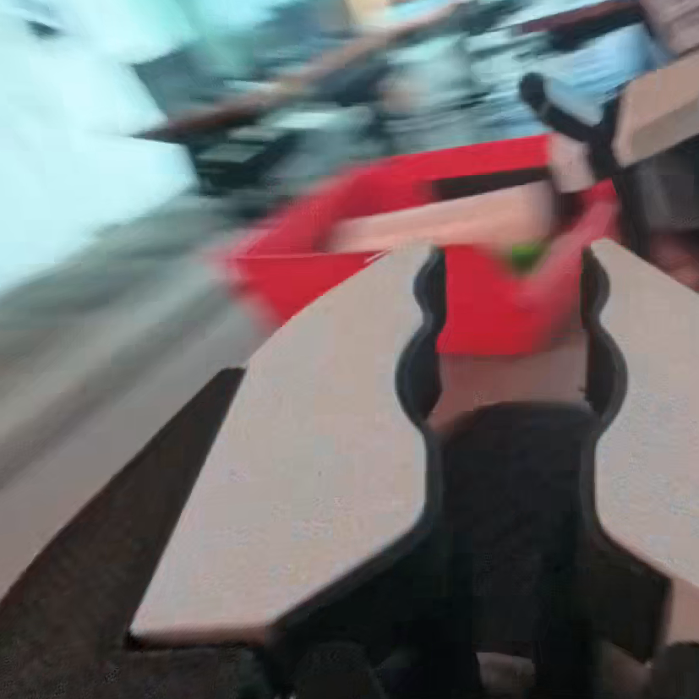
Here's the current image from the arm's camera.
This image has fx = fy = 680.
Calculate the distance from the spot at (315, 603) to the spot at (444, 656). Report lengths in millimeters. They're about 254 millimeters apart.
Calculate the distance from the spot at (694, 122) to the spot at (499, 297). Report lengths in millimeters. They're about 331 millimeters apart.
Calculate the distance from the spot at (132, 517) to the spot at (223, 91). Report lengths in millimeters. They're about 3056 millimeters apart.
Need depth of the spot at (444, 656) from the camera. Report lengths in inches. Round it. Estimated at 12 inches.
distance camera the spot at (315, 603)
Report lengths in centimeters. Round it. The depth is 7 centimeters.
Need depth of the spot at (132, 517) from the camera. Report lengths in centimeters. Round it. Somewhere near 8 centimeters.
